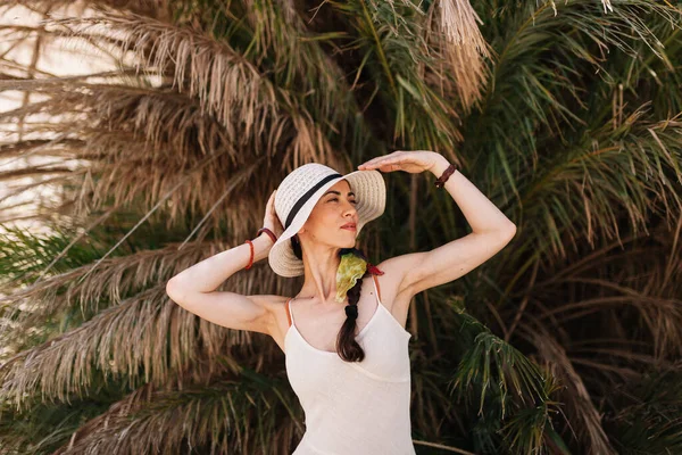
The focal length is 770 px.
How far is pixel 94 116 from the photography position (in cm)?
401

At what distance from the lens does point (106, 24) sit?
3693 mm

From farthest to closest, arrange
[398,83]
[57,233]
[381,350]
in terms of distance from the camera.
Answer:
[57,233]
[398,83]
[381,350]

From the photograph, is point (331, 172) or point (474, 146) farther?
point (474, 146)

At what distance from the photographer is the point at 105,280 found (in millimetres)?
3926

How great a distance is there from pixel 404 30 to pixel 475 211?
1167 millimetres

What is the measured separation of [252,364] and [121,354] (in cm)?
79

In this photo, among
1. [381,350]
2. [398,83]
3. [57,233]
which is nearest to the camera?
[381,350]

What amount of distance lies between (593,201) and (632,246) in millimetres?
977

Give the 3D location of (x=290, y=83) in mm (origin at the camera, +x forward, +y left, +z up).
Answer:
(4031, 265, 753)

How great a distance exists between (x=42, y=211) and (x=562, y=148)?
3137 mm

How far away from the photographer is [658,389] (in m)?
3.71

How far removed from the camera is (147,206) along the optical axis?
446 cm

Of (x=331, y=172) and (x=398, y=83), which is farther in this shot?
(x=398, y=83)

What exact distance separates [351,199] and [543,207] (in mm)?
1603

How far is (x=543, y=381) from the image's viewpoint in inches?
122

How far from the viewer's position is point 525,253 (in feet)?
15.8

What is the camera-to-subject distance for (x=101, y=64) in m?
4.85

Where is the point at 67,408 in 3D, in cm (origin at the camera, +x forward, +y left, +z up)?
(437, 155, -103)

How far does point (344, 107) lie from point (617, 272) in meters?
2.11

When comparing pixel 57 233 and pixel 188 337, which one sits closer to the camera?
pixel 188 337

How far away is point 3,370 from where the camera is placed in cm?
373

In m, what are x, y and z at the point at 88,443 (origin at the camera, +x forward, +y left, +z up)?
(3.68, 1.21, -1.03)
